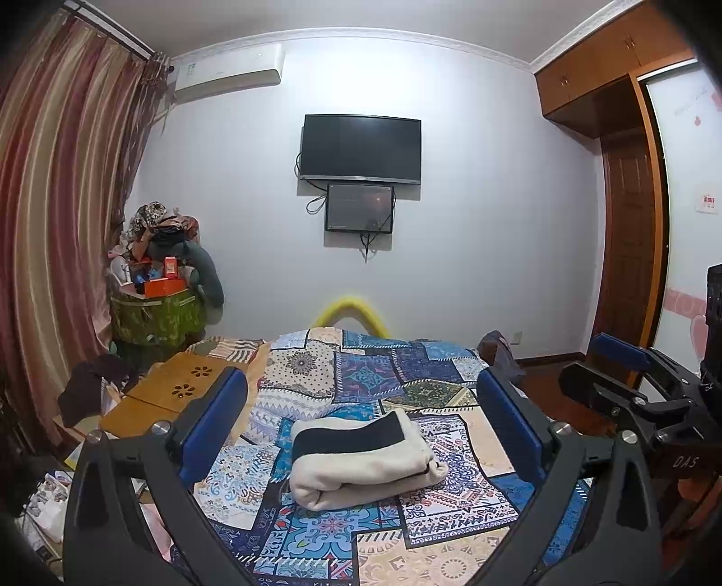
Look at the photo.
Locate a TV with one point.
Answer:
361,149
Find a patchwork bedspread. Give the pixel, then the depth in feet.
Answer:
361,374, 3ft
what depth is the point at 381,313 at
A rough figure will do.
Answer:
6ft
